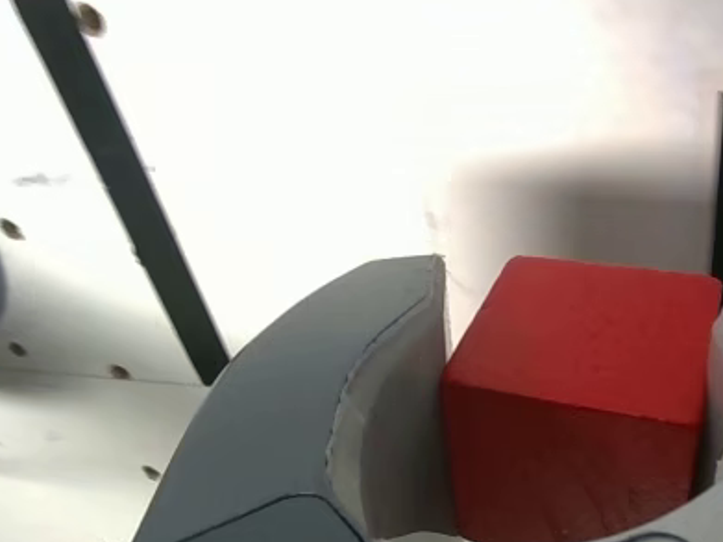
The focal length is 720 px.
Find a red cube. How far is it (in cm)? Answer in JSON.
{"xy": [581, 393], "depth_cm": 10.3}
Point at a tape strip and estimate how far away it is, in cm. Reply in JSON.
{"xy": [121, 172], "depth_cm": 23.3}
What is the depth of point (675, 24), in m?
0.16
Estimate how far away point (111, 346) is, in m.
0.29
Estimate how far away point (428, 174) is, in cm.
20.3
